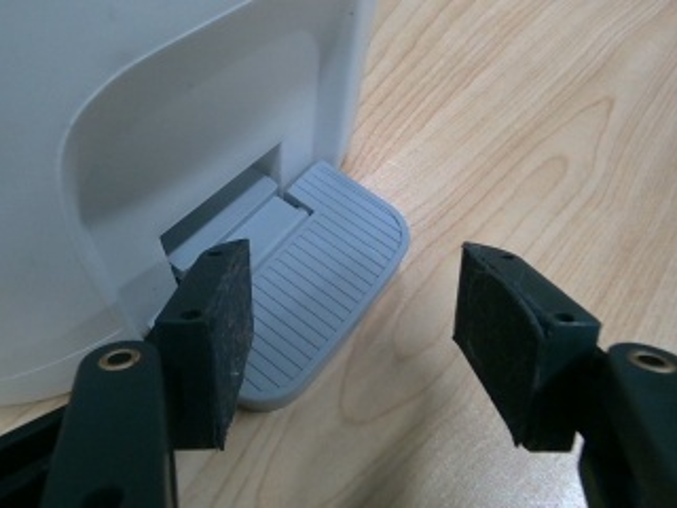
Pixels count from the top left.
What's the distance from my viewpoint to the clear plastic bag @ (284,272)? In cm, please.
no clear plastic bag in this image
Which of the grey ribbed pedal @ (328,263) and the point at (163,60) is at the greater distance from the camera?
grey ribbed pedal @ (328,263)
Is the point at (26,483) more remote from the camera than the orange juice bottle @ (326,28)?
can't see any orange juice bottle
Are the camera and the point at (343,22) less than 6cm apart?
nope
